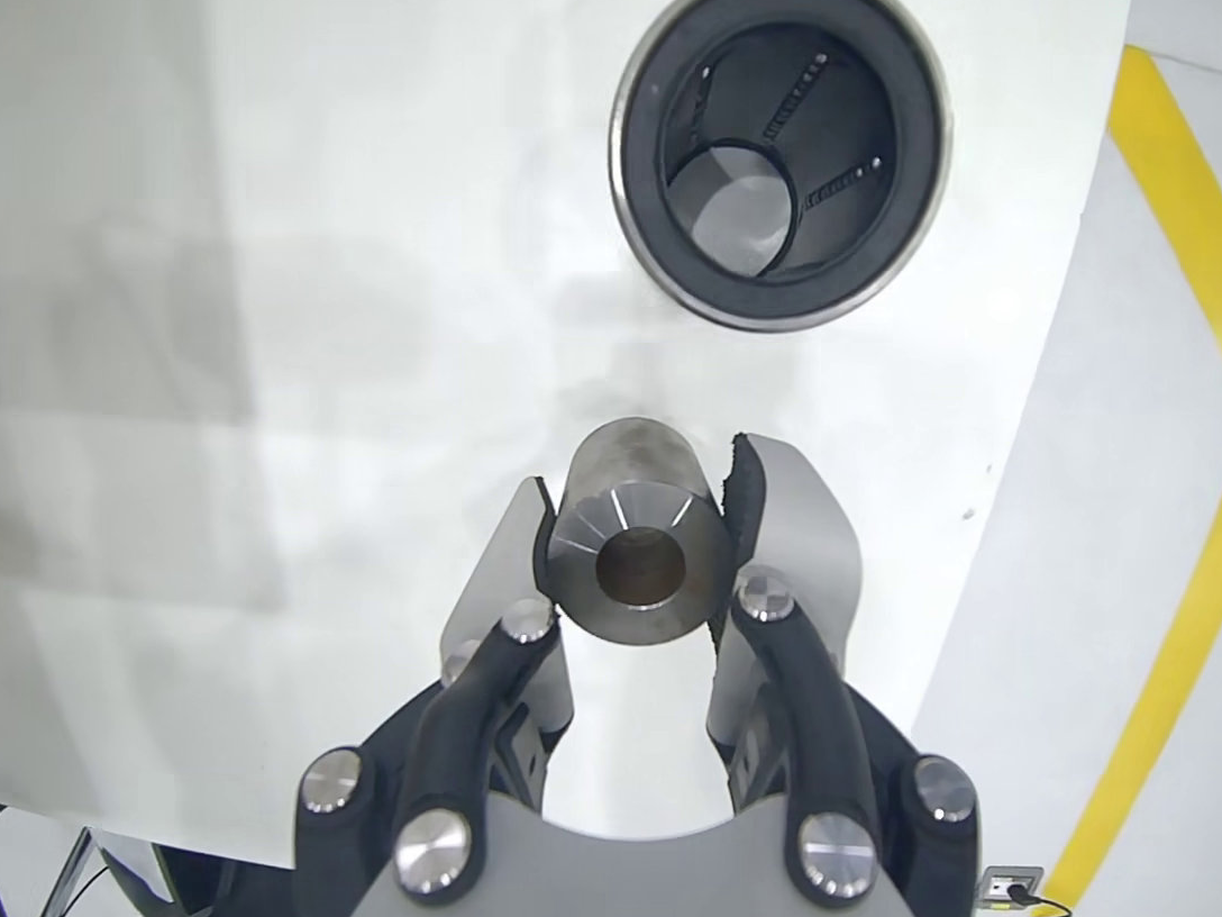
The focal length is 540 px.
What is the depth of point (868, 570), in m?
0.175
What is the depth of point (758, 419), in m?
0.159
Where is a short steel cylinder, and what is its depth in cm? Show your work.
Pixel: (638, 559)
Opposite edges: (554, 531), (726, 531)
Size in pixels = 726 - 554 = 172 px
Real size ≈ 3.2 cm
Distance = focal length * real size / size in pixels = 540 * 3.2 / 172 = 10.0 cm
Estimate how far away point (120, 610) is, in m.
0.190
